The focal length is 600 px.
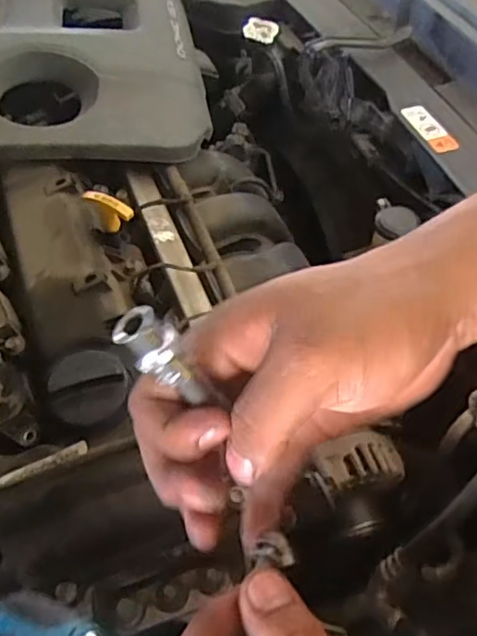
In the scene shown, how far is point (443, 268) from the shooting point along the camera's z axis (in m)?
0.229

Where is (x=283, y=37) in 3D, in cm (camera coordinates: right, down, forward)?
(5.7, -36.1, 77.0)

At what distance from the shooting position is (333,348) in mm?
207

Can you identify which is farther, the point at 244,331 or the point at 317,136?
the point at 317,136

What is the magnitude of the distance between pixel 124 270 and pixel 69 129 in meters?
0.151

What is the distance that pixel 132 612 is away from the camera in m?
0.465

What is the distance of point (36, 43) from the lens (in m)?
0.649

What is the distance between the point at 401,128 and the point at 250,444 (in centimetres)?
51.3

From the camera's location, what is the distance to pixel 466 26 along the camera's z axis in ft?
2.246

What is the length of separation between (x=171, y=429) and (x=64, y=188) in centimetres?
42.3

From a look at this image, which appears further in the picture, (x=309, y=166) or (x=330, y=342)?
(x=309, y=166)

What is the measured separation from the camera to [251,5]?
81.0 centimetres

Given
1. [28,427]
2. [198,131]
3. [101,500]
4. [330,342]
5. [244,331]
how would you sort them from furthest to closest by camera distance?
[198,131] > [28,427] > [101,500] > [244,331] > [330,342]

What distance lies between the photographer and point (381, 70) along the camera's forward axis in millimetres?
690

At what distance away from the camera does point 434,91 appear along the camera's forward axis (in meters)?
0.677

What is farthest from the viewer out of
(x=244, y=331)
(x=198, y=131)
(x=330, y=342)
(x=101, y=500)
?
(x=198, y=131)

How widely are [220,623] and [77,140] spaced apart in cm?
48.6

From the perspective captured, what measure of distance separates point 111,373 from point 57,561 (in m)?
0.134

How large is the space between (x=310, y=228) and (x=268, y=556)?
86.7 centimetres

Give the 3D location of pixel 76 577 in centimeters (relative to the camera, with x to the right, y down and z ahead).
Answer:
(-11.5, 18.3, 42.3)

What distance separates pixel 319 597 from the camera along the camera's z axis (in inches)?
24.06

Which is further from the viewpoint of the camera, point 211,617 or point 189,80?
point 189,80

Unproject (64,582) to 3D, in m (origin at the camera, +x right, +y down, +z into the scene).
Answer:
(-0.124, 0.188, 0.425)
